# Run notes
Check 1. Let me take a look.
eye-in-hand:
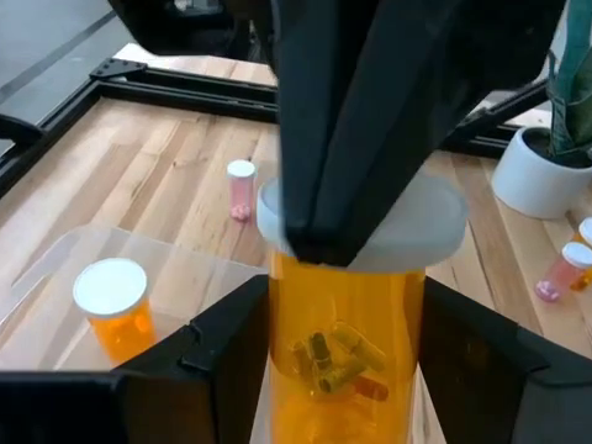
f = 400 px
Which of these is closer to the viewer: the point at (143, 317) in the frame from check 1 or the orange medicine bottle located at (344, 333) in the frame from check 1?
the orange medicine bottle located at (344, 333) in the frame from check 1
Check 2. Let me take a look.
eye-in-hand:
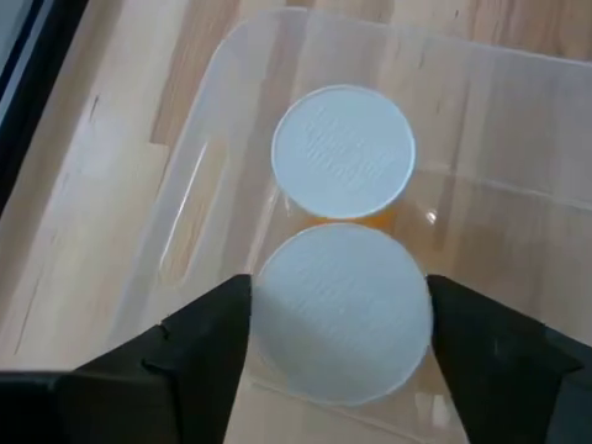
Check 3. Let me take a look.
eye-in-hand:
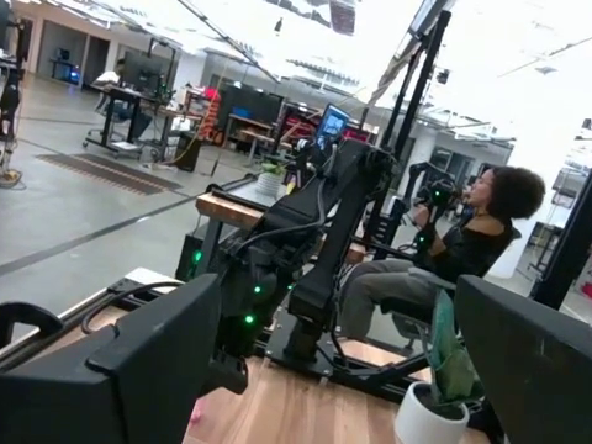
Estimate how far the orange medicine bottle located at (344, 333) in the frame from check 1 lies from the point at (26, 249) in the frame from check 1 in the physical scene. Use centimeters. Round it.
38 centimeters
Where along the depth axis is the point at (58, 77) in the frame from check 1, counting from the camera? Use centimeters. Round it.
225 centimeters
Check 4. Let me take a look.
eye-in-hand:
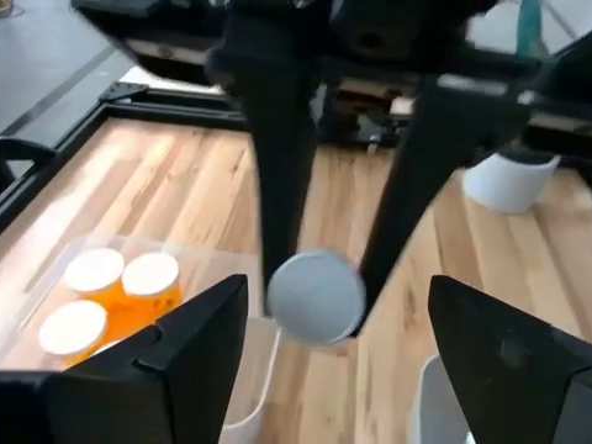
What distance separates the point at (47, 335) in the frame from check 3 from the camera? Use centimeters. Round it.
59 centimeters
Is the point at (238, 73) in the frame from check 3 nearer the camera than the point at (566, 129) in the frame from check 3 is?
no
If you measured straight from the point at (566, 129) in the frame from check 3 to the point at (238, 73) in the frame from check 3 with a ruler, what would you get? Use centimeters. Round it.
394 centimeters
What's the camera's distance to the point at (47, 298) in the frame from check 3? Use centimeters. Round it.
214 centimeters
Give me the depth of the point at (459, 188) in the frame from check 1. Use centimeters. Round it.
49 centimeters
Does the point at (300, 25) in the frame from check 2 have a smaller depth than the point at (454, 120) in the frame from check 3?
yes
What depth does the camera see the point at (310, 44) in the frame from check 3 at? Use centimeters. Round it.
491 centimeters
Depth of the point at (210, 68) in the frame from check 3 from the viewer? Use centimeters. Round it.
528 centimeters
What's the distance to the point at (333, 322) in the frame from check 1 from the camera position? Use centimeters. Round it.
8 centimeters
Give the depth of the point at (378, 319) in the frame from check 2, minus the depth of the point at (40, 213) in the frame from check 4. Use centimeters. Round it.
-39 centimeters
